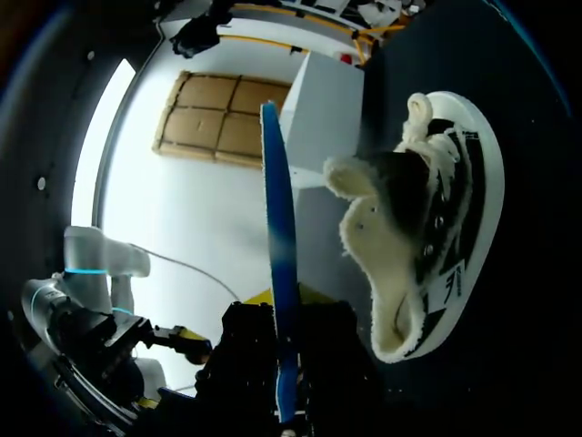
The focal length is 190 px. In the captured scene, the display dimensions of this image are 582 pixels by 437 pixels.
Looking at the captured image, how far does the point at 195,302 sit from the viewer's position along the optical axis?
4.931 feet

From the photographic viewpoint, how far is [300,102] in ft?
1.055

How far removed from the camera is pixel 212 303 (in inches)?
60.51

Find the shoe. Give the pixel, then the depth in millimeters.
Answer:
[446,228], 87 millimeters

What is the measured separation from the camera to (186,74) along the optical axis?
119.4 centimetres

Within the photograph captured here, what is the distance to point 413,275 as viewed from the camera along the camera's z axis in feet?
0.275

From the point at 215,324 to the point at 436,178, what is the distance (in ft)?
6.568

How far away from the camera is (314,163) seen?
0.342 m

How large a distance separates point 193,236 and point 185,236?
0.254 ft

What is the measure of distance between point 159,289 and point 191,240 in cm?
62.3

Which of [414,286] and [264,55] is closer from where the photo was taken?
[414,286]

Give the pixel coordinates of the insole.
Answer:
(275, 228)

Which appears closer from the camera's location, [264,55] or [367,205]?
[367,205]

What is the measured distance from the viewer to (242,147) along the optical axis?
1.358 meters

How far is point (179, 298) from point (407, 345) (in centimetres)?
188.1

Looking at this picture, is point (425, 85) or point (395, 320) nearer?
point (395, 320)

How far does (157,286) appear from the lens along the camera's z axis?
1.395 meters

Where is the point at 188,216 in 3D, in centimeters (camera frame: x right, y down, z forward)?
(-85.0, 0.0, 144.9)

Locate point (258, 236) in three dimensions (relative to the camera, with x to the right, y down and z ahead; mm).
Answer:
(-265, 165, 1575)
